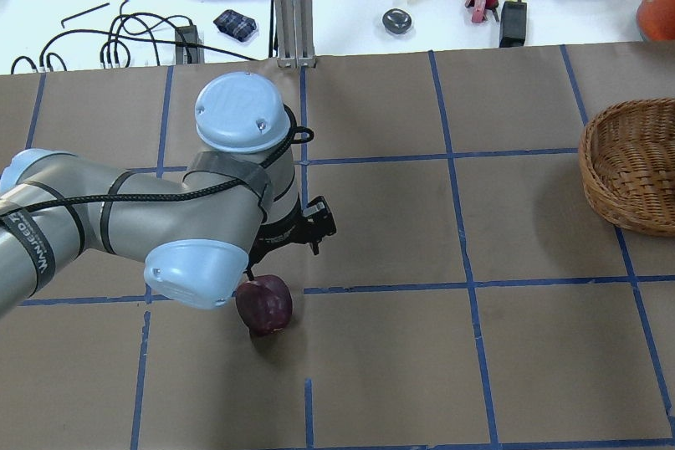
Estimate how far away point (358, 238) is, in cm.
91.4
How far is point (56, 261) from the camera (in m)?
0.453
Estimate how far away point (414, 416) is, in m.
0.799
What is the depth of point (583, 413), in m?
0.790
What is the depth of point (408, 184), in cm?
95.0
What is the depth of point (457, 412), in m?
0.798
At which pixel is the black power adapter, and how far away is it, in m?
(512, 29), 1.152 m
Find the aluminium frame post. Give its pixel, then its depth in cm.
(293, 18), 97.2 cm
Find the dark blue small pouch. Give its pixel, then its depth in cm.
(236, 25), 120.8 cm
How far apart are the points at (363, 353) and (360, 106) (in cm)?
46.0
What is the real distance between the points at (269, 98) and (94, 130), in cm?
66.9
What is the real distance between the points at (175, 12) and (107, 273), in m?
0.673
